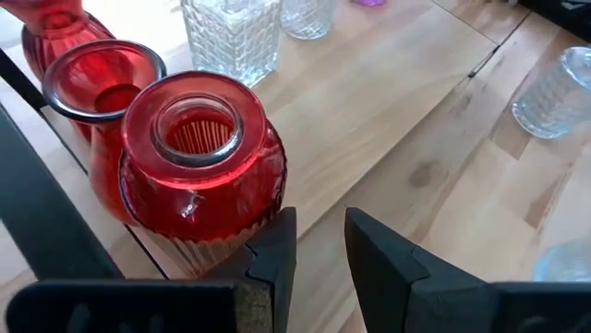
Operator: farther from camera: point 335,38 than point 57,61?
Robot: yes
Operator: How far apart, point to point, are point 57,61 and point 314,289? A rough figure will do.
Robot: ~0.20 m
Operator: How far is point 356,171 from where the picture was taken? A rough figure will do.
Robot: ~0.23 m
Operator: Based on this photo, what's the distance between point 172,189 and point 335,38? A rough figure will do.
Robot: ~0.27 m
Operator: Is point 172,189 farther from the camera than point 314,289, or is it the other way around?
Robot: point 314,289
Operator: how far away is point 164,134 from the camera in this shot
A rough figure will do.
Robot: ~0.08 m
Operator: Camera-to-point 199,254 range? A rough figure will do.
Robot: ~0.10 m
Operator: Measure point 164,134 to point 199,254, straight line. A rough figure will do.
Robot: ~0.04 m
